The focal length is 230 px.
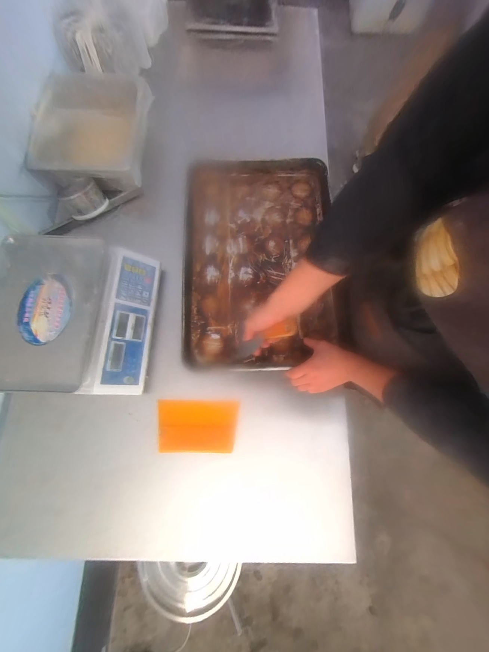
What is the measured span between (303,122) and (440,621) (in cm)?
270.9

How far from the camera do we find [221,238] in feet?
2.148

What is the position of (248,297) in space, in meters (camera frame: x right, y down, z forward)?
(0.011, -0.077, 0.611)

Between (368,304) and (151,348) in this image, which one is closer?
(368,304)

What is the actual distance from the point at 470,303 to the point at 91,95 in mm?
1019

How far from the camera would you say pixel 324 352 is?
0.522 m

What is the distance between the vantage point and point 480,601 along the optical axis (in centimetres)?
123.3

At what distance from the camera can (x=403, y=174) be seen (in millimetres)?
285

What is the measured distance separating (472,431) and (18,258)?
2.794 ft

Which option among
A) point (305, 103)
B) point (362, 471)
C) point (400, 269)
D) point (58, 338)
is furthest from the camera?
point (362, 471)

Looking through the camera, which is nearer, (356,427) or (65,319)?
(65,319)

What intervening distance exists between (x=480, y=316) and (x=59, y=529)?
75.6 cm

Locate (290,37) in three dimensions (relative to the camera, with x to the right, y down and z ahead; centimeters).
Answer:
(17.7, -111.3, 88.8)

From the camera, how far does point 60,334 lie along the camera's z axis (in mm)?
468

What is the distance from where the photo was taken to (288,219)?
2.223ft

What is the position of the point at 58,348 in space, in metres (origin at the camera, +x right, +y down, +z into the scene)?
(-0.372, 0.046, 0.459)

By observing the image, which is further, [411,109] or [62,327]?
[62,327]

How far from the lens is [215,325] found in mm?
598

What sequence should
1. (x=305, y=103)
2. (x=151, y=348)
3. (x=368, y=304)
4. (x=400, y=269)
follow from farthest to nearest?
(x=305, y=103), (x=151, y=348), (x=368, y=304), (x=400, y=269)

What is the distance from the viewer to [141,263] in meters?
0.570

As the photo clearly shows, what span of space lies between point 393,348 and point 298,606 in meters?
1.574

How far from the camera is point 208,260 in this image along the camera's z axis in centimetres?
63.9

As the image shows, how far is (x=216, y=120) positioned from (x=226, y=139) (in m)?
0.111
